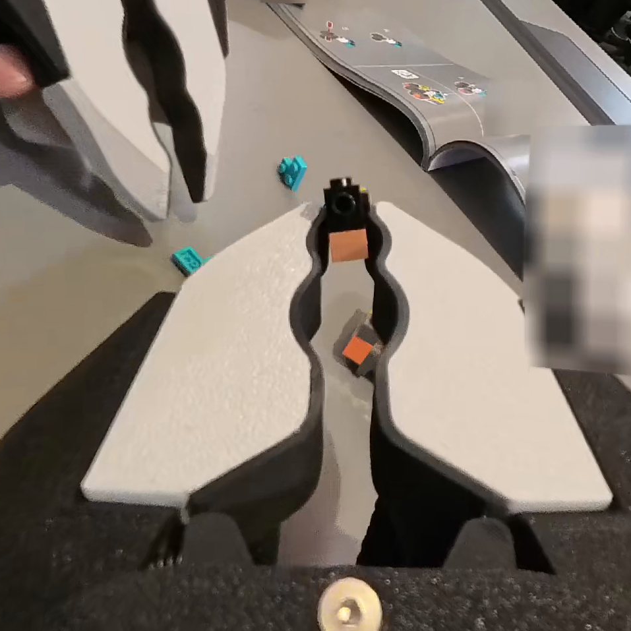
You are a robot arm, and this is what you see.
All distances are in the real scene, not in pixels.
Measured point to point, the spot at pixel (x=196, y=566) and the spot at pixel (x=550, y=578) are 37 millimeters apart.
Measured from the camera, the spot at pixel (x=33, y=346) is 174 millimeters away.
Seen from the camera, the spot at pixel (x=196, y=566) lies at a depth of 62 millimeters.
